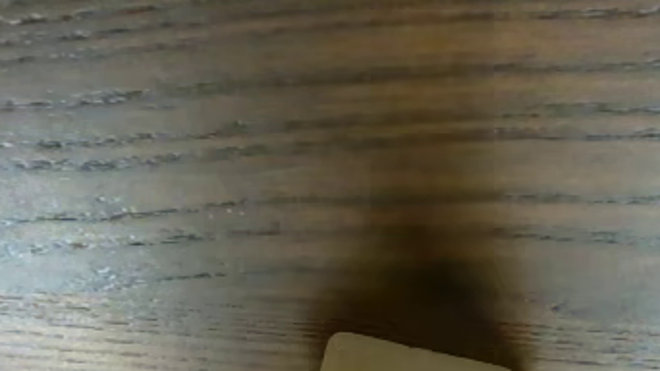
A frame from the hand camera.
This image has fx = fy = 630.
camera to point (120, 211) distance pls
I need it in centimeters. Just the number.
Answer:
9.4
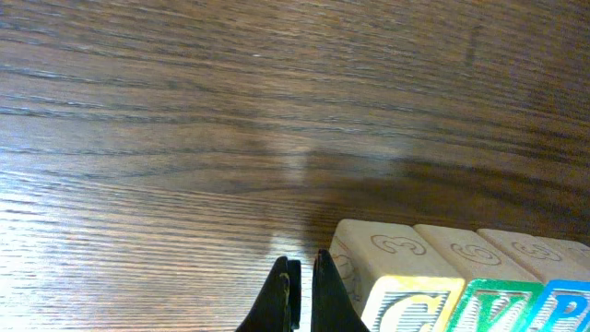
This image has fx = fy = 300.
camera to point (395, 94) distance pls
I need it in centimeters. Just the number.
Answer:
9.5
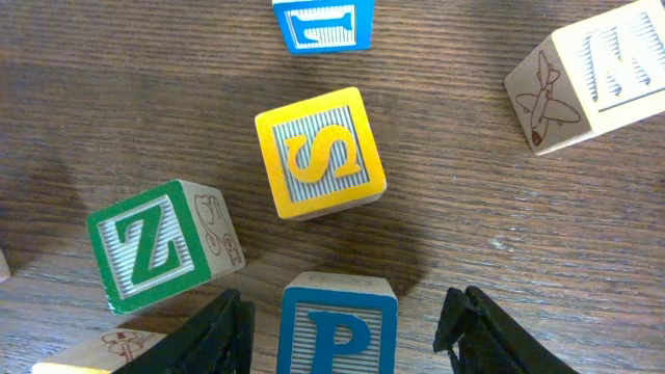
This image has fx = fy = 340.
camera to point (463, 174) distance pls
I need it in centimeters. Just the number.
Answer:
13.1
